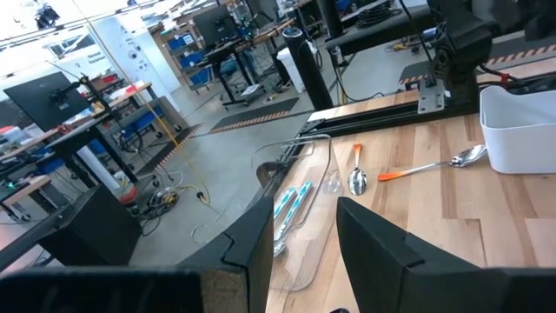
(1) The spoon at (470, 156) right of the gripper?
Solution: Yes.
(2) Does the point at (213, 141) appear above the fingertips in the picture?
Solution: Yes.
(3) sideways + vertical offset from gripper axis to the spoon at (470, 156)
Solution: Right 29.0 cm, down 9.1 cm.
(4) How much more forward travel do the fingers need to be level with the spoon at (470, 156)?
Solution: Approximately 32.3 cm.
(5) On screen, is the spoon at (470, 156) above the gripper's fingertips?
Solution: Yes.
